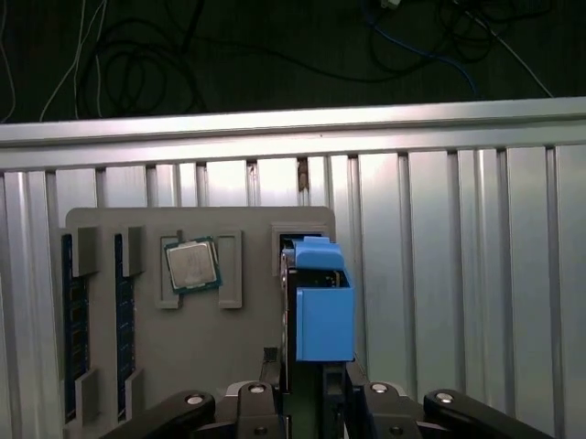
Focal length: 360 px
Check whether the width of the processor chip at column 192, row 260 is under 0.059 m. Yep.
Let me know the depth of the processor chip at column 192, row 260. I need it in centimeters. 26.7
